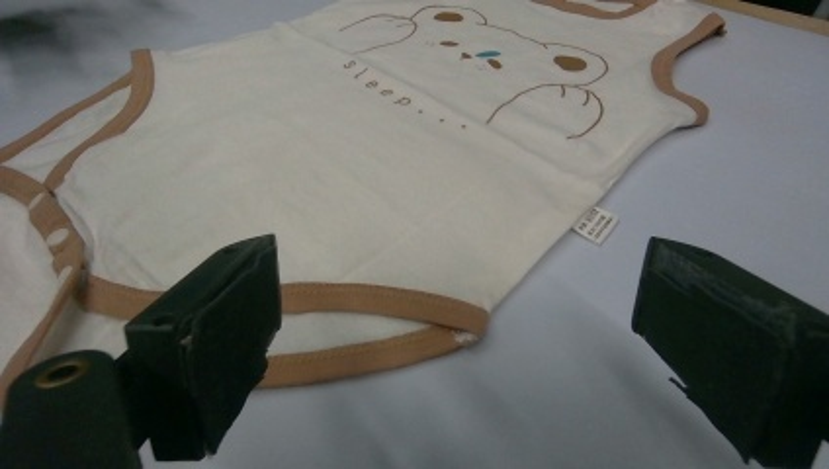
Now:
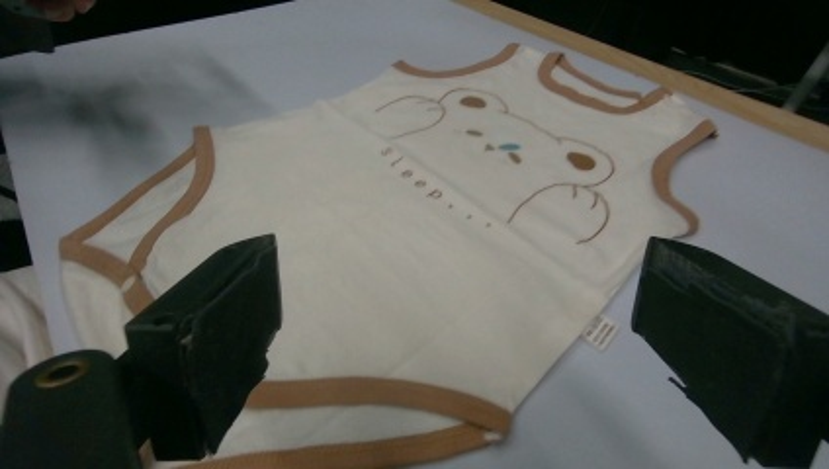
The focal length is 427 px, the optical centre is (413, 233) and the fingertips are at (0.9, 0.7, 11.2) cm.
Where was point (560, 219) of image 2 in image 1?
[546, 117]
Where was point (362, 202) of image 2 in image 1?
[319, 112]
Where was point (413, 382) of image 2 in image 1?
[369, 285]
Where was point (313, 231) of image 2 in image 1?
[261, 142]
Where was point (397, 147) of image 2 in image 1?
[362, 60]
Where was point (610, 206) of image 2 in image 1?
[605, 102]
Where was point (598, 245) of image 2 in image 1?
[591, 139]
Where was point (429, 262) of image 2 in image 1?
[393, 165]
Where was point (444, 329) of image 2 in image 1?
[409, 229]
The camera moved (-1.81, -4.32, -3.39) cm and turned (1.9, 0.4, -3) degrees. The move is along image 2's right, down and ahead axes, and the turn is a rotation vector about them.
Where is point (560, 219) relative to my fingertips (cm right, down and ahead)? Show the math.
Match in image 1: (546, 117)
Lens distortion: small
With the camera's turn undone = (546, 117) rotated by (-1.9, -0.4, 3) degrees = (547, 139)
Shift in y = 139 − 219 = -80 px
Pixels from centre = 139 − 233 = -94 px
Depth = (focal length × move down − pixels from centre × move ahead) ÷ shift = (427 × (-4.32) − (-94) × (-3.39)) ÷ (-80) = (-1844.64 − 318.66) ÷ (-80) = -2163.3 ÷ (-80) = 27.0 cm
Right of the camera = (x − centre x) × depth ÷ focal length = (560 − 413) × 27.0 ÷ 427 = 9.3 cm
Down from the camera = (y − centre y) × depth ÷ focal length = (219 − 233) × 27.0 ÷ 427 = -0.9 cm
From the fingertips = (right, down, depth) − fingertips = (9.3, -0.9, 27.0) − (0.9, 0.7, 11.2) = (8.4, -1.6, 15.8) cm
Between the fingers? no
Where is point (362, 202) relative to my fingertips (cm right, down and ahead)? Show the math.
Match in image 1: (319, 112)
Lens distortion: small
With the camera's turn undone = (319, 112) rotated by (-1.9, -0.4, 3) degrees = (323, 122)
Shift in y = 122 − 202 = -80 px
Pixels from centre = 122 − 233 = -111 px
Depth = (focal length × move down − pixels from centre × move ahead) ÷ shift = (427 × (-4.32) − (-111) × (-3.39)) ÷ (-80) = (-1844.64 − 376.29) ÷ (-80) = -2220.93 ÷ (-80) = 27.8 cm
Right of the camera = (x − centre x) × depth ÷ focal length = (362 − 413) × 27.8 ÷ 427 = -3.3 cm
Down from the camera = (y − centre y) × depth ÷ focal length = (202 − 233) × 27.8 ÷ 427 = -2.0 cm
From the fingertips = (right, down, depth) − fingertips = (-3.3, -2.0, 27.8) − (0.9, 0.7, 11.2) = (-4.2, -2.7, 16.6) cm
Between the fingers? no
